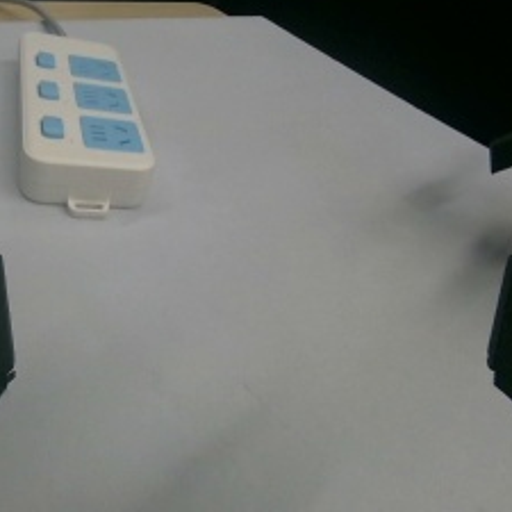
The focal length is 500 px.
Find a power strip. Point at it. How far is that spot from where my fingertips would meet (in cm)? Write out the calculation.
Where the fingertips would meet: pixel (247, 272), depth: about 11.4 cm
Power strip: pixel (85, 146), depth: about 26.7 cm
Ahead = object depth - fingertip depth = 26.7 - 11.4 = 15.3 cm
Right of the fingertips: about -7.4 cm
Down from the fingertips: about -5.8 cm
Distance = sqrt(ahead^2 + right^2 + down^2) = sqrt(15.3^2 + (-7.4)^2 + (-5.8)^2) = 18.0 cm
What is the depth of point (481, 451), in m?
0.231
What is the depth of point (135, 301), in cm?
23.6
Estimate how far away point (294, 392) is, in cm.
22.4
